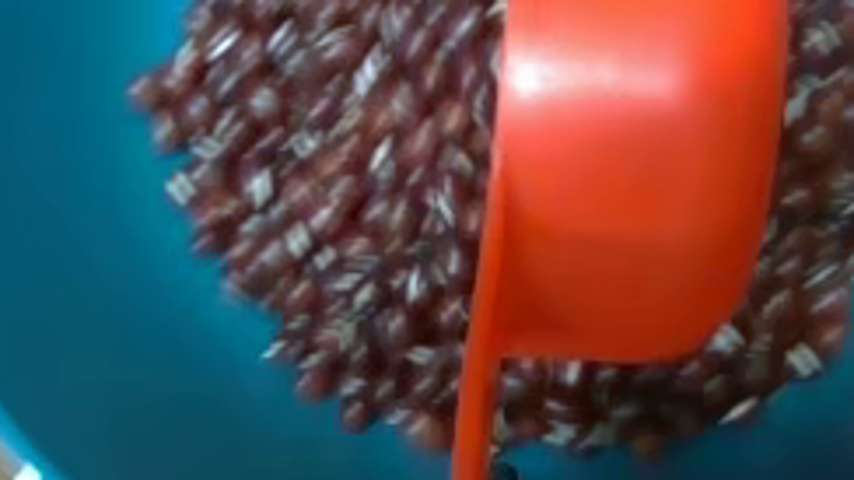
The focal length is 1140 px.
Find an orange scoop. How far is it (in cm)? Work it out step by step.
Location: (642, 40)
Endpoints: (491, 187), (766, 220)
Apparent size = sqrt((766 - 491)^2 + (220 - 187)^2) = 277 px
True size: about 3.0 cm
Distance = focal length * true size / apparent size = 1140 * 3.0 / 277 = 12.3 cm
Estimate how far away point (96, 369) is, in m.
0.16
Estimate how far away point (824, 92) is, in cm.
17.3
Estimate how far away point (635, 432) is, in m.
0.17
